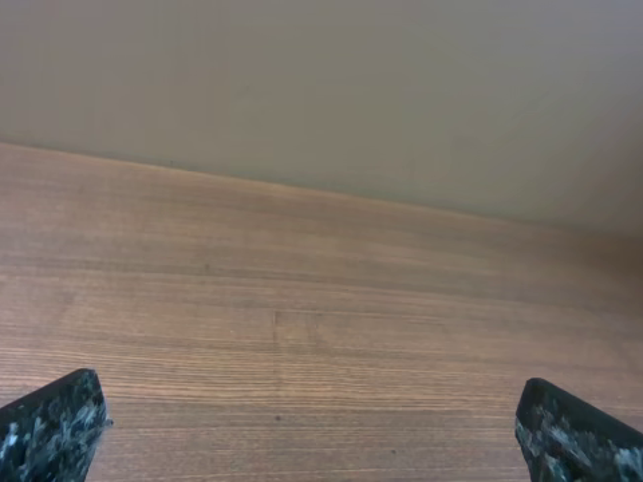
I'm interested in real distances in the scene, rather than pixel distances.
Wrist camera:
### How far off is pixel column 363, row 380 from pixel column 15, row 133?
53.6 centimeters

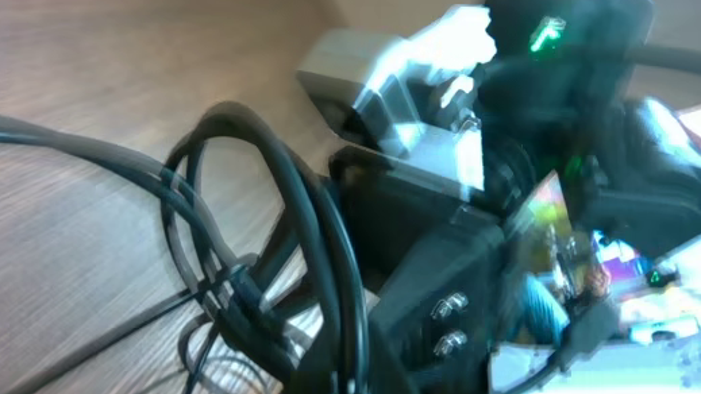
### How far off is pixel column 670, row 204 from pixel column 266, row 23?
52.6 centimeters

